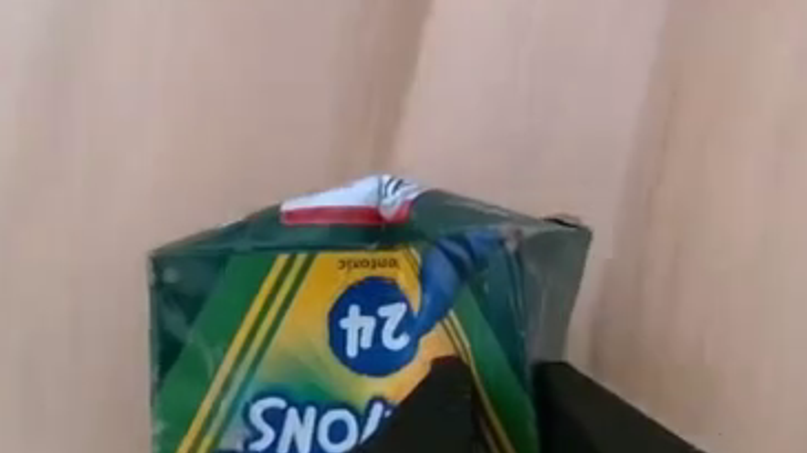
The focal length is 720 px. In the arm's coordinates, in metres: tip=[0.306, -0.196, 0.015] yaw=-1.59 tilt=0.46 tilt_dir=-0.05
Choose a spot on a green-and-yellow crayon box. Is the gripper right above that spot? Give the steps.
Green-and-yellow crayon box: pixel (359, 367)
Going straight down, the gripper lands at: (507, 398)
Error right in the image ~ -0.022 m
Error up in the image ~ 0.005 m
Image right, in the arm's axes = (cos(yaw), sin(yaw)) = (cos(-1.59), sin(-1.59)) = (-0.019, -1.000)
Image up, in the arm's axes = (-sin(yaw), cos(yaw)) = (1.000, -0.019)
Move = error right * image right + error up * image up = -0.022 * (-0.019, -1.000) + 0.005 * (1.000, -0.019) = (0.005, 0.022) m
Target = tip + move = (0.306, -0.196) + (0.005, 0.022) = (0.311, -0.174) m
Distance to move = sqrt(0.005**2 + 0.022**2) = 0.023 m
Lined up (within 0.02 m)? 0.023 >= 0.02, so no
